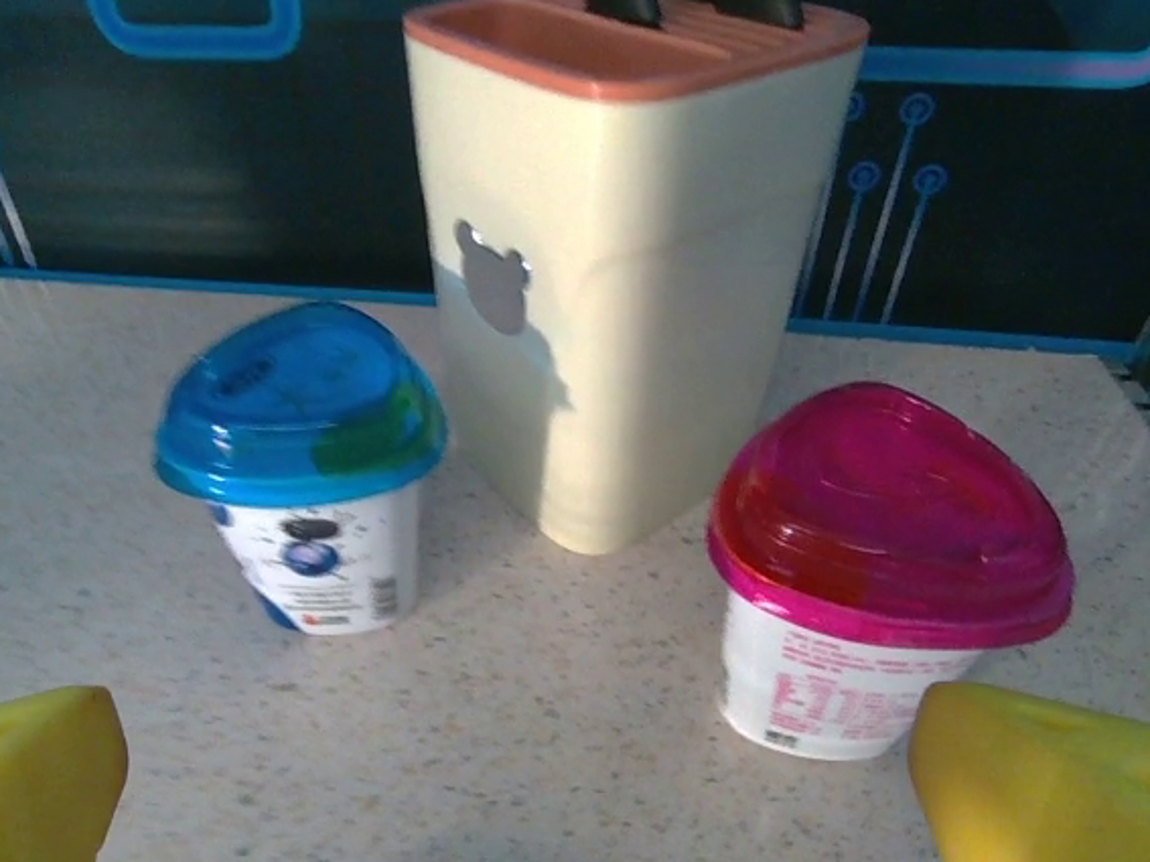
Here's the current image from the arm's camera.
<question>Hey, can you tell me if the blue-lidded cup near (303, 465) is narrower than 3 in?</question>
<answer>no</answer>
<question>in the frame, does the cream knife block near (633, 242) sit left or right of the pink-lidded cup near (887, 568)?</question>
<answer>left</answer>
<question>Is the pink-lidded cup near (887, 568) on the right-hand or left-hand side of the blue-lidded cup near (303, 465) in this picture?</question>
<answer>right</answer>
<question>In the photo, compared with the cream knife block near (633, 242), is the pink-lidded cup near (887, 568) down or up?</question>
<answer>down</answer>
<question>In the camera image, is the blue-lidded cup near (303, 465) up or down from the cream knife block near (633, 242)?</question>
<answer>down</answer>
